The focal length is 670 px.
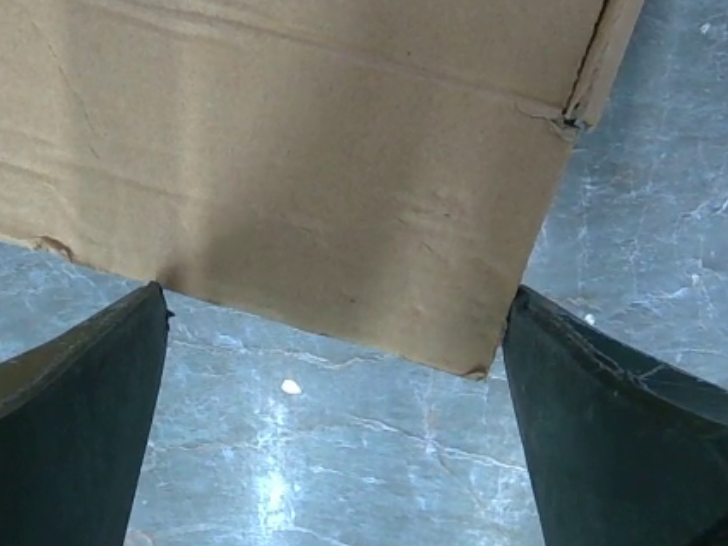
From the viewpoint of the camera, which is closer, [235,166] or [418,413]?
[235,166]

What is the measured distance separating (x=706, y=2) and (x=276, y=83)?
11.6cm

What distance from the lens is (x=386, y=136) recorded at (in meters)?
0.125

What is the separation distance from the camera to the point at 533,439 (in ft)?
0.423

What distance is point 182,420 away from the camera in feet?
0.917

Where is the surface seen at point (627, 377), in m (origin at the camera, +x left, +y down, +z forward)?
(-0.037, 0.015, 0.096)

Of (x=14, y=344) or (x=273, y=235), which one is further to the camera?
(x=14, y=344)

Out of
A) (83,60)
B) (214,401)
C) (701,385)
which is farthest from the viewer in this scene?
(214,401)

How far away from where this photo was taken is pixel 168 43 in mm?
123

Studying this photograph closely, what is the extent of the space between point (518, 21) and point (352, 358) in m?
0.155

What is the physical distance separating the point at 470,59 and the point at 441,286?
4.6 centimetres

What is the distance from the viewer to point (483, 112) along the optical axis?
12.0 centimetres

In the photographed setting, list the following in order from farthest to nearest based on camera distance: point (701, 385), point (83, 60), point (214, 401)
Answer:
point (214, 401) → point (83, 60) → point (701, 385)

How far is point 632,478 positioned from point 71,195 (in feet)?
0.390

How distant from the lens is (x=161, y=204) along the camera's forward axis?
0.139 meters

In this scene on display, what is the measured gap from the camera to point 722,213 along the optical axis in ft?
0.626

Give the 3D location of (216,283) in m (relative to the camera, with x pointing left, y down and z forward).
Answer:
(0.032, 0.002, 0.146)

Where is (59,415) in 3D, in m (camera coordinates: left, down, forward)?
(0.042, 0.020, 0.092)

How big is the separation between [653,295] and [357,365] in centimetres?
10.2

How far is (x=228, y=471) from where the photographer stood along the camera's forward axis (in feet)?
0.943

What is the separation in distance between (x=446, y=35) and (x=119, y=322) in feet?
0.253

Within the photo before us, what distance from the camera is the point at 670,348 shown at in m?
0.215

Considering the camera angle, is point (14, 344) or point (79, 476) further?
point (14, 344)
